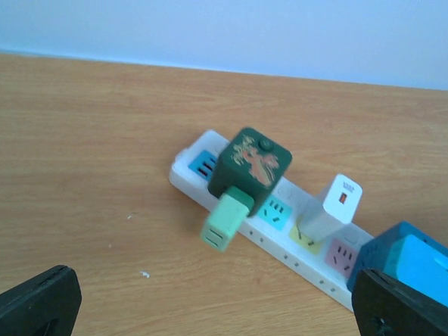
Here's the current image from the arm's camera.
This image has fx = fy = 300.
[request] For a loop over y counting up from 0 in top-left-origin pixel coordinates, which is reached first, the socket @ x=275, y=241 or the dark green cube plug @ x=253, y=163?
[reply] the dark green cube plug
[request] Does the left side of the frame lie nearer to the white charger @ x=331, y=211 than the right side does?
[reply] no
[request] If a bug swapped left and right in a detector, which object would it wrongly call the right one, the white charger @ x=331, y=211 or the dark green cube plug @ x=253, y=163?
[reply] the dark green cube plug
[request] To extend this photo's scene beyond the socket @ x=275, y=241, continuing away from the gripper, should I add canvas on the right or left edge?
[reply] right
